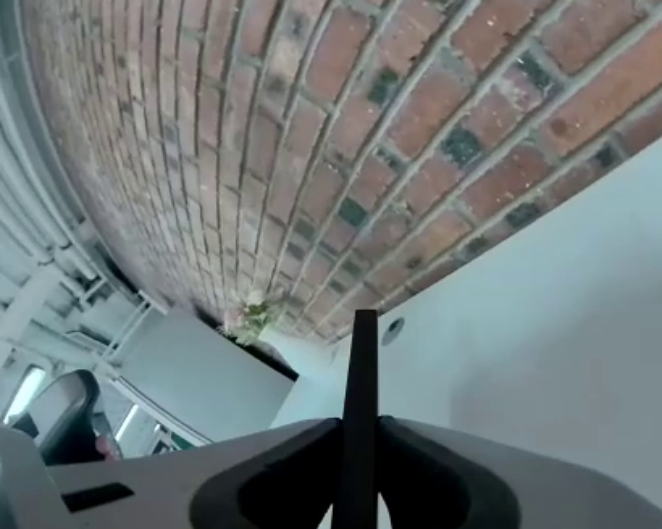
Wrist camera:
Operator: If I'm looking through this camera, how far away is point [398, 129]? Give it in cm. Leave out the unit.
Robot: 26.8
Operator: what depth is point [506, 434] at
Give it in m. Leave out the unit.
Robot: 0.121
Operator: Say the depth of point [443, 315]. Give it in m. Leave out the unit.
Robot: 0.298
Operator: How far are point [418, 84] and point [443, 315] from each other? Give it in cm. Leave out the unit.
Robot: 27.7
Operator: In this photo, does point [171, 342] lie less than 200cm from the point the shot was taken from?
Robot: yes
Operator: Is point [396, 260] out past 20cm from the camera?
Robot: yes
